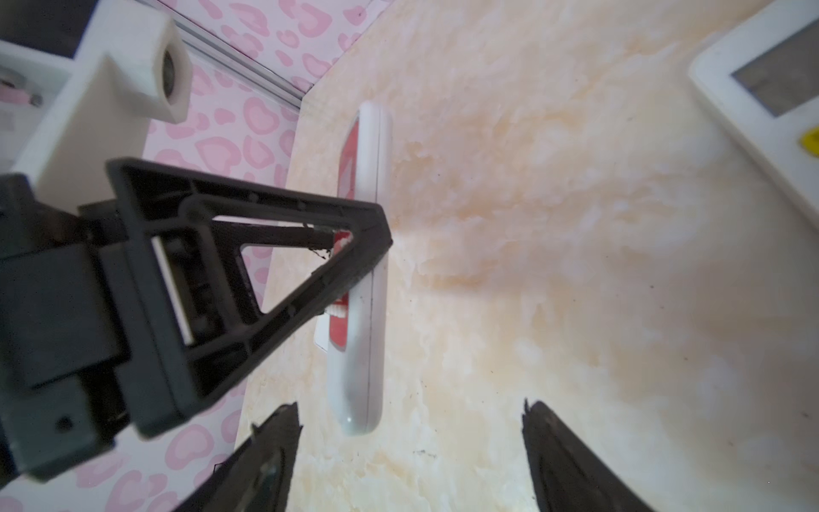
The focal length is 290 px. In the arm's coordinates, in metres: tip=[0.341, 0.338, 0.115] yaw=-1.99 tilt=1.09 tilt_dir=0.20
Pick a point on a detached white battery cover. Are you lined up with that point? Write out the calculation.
Detached white battery cover: at (351, 324)
Where the gripper would land if lowered straight down: (541, 396)
Offset right in the image ~ -0.020 m
Offset up in the image ~ 0.030 m
Image right, in the arm's axes = (cos(yaw), sin(yaw)) = (cos(-1.99), sin(-1.99)) = (-0.407, -0.913)
Image up, in the arm's axes = (-sin(yaw), cos(yaw)) = (0.913, -0.407)
Move = offset right * image right + offset up * image up = -0.020 * (-0.407, -0.913) + 0.030 * (0.913, -0.407) = (0.036, 0.006) m
New position = tip + move = (0.341, 0.338) + (0.036, 0.006) = (0.377, 0.344) m
Distance to move = sqrt(0.036**2 + 0.006**2) = 0.036 m
Lined up (within 0.02 m)? 0.036 >= 0.02, so no
